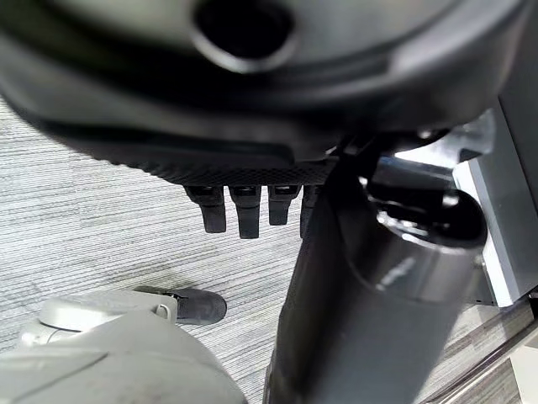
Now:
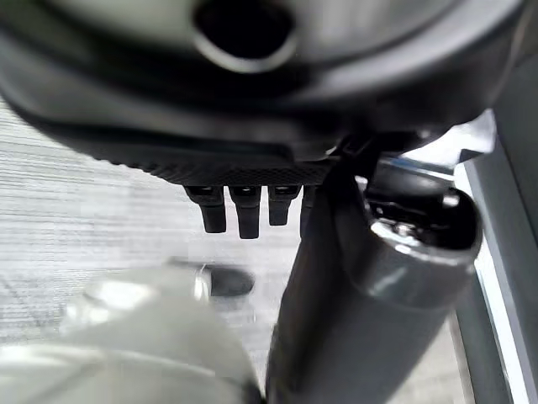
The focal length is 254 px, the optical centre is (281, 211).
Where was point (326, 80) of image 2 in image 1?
moved
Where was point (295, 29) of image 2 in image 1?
on the gripper
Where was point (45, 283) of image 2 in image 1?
[35, 271]
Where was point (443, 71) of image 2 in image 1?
on the gripper
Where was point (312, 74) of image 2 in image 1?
moved
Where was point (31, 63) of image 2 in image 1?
on the gripper
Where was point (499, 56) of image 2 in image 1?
on the gripper
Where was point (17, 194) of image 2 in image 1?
out of view
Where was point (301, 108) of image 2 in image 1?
on the gripper
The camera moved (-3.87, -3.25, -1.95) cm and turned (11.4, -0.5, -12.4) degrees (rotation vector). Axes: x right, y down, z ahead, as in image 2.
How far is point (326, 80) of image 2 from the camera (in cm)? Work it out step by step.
Match in image 1: it moved, so can't triangulate
Depth by eye ≈ 5.1 cm
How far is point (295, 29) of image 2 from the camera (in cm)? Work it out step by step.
Match in image 1: it moves with the camera, so can't triangulate
Depth by eye ≈ 4.9 cm
